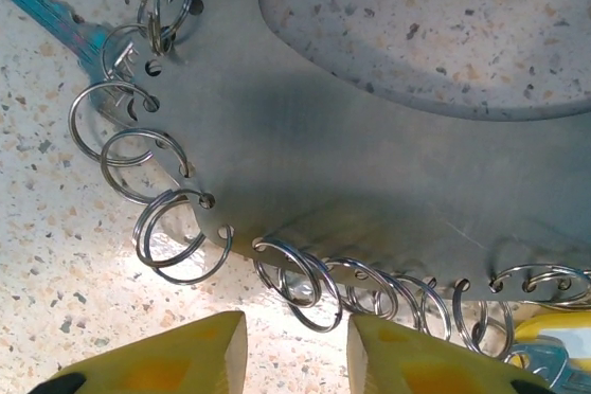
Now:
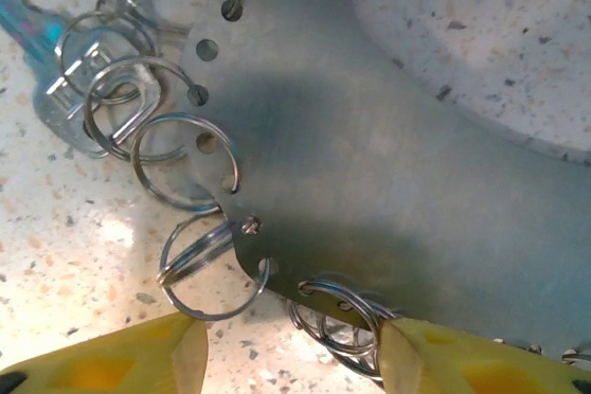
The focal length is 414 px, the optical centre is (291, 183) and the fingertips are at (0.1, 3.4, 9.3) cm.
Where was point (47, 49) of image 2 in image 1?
[94, 53]
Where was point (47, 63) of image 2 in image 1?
[95, 63]
